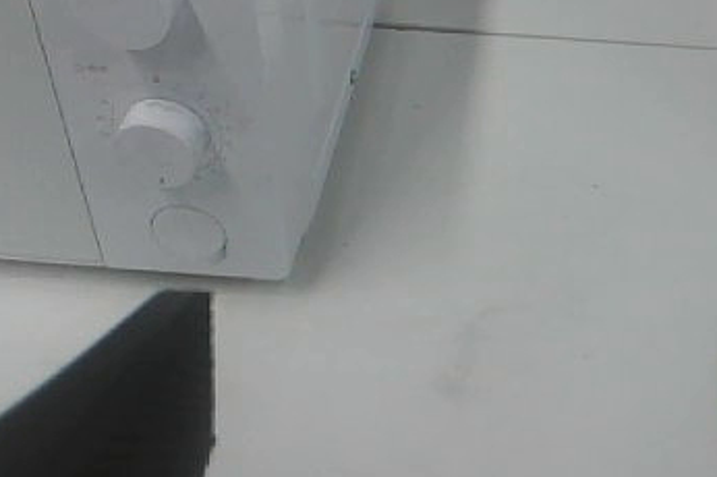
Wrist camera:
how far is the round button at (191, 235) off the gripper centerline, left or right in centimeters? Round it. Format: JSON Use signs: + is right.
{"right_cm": -13}
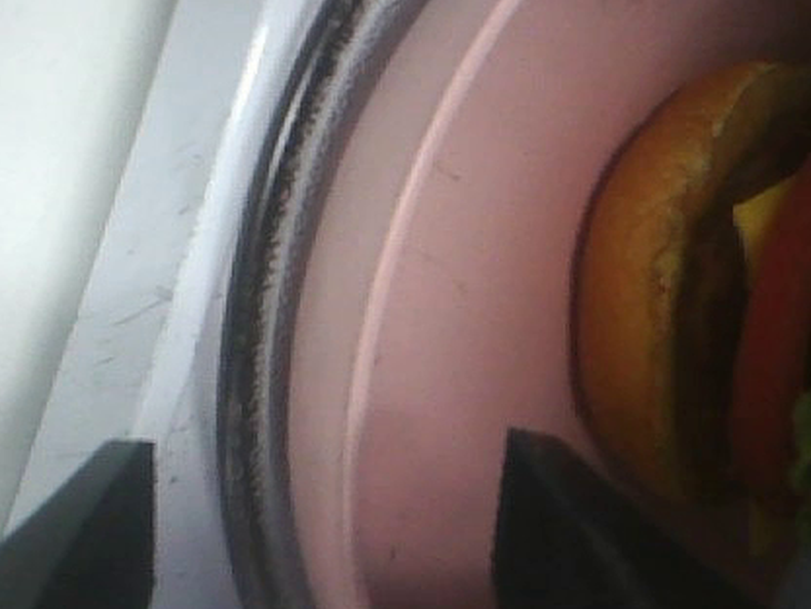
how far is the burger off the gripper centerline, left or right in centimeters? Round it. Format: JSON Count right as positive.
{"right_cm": 8}
